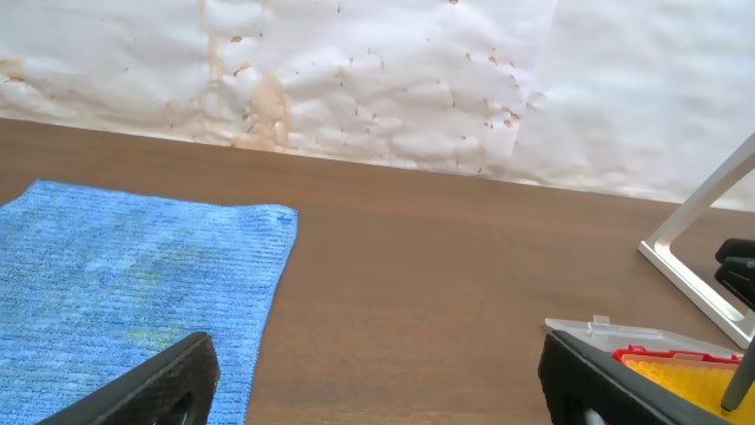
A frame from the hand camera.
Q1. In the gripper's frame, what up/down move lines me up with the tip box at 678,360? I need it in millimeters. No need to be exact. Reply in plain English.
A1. The TCP, moving up or down in the gripper frame to center on the tip box at 678,360, needs to go 135 millimeters down.

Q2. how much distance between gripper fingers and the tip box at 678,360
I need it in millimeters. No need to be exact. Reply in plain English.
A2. The tip box at 678,360 sits 281 millimeters from the gripper's fingertips.

